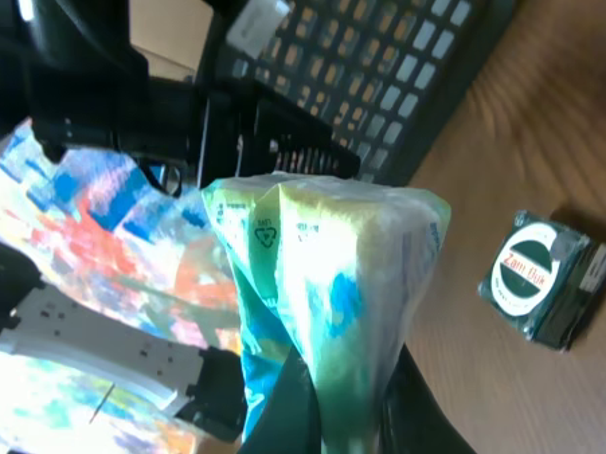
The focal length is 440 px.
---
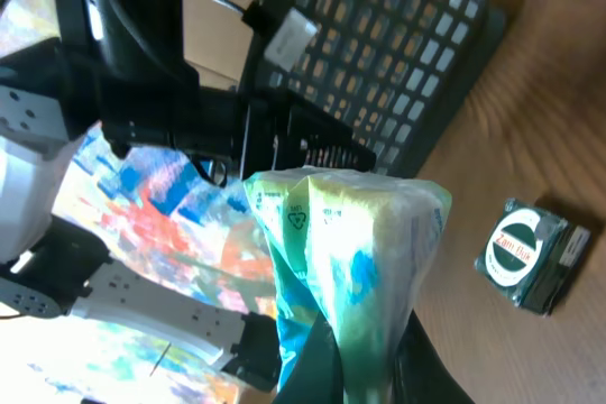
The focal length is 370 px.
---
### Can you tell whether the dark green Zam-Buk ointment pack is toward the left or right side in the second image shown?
right

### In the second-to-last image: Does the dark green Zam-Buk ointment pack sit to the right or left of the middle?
right

